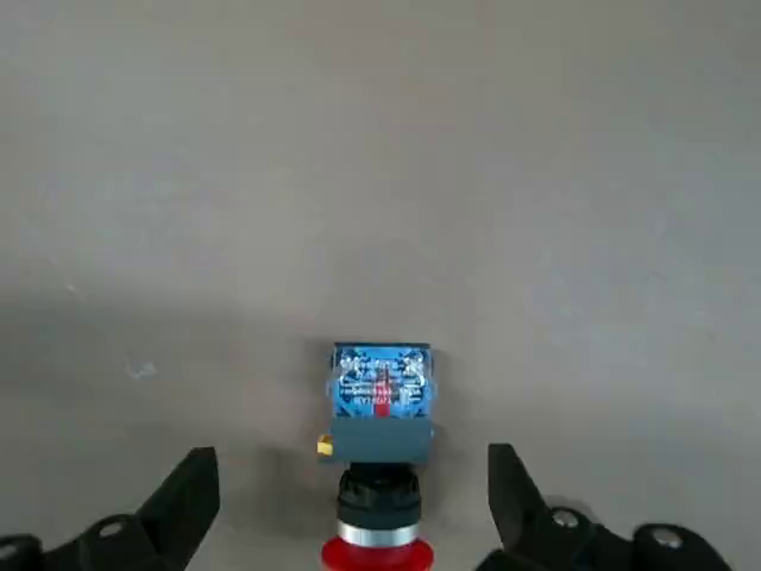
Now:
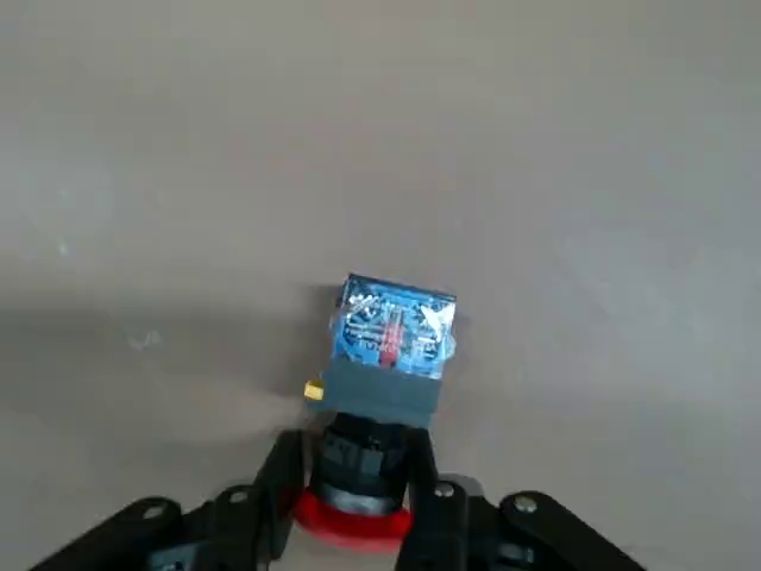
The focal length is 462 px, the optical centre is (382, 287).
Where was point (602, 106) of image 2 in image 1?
[569, 160]
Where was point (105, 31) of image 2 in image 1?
[116, 84]
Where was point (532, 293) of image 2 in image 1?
[499, 332]
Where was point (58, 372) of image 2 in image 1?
[66, 394]
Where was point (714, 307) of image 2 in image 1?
[668, 349]
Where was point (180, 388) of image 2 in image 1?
[175, 411]
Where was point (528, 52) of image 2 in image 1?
[502, 109]
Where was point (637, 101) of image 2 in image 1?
[603, 156]
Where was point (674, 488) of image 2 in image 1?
[626, 516]
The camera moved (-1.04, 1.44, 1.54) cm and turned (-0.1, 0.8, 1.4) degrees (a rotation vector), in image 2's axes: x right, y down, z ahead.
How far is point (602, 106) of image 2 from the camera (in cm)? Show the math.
In image 1: (569, 160)
Lens distortion: small
With the camera's turn undone = (569, 160) rotated by (0.1, -0.8, -1.4) degrees = (558, 155)
Parallax in y = 155 − 106 = 49 px
Pixels from centre = 155 − 287 = -132 px
Depth = (focal length × move down − pixels from centre × move ahead) / parallax = (462 × 1.44 − (-132) × 1.54) / 49 = (665.28 − (-203.28)) / 49 = 868.56 / 49 = 17.7 cm
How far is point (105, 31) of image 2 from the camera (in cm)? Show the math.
In image 1: (116, 84)
Lens distortion: small
With the camera's turn undone = (116, 84) rotated by (0.1, -0.8, -1.4) degrees = (102, 88)
Parallax in y = 88 − 31 = 57 px
Pixels from centre = 88 − 287 = -199 px
Depth = (focal length × move down − pixels from centre × move ahead) / parallax = (462 × 1.44 − (-199) × 1.54) / 57 = (665.28 − (-306.46)) / 57 = 971.74 / 57 = 17.0 cm
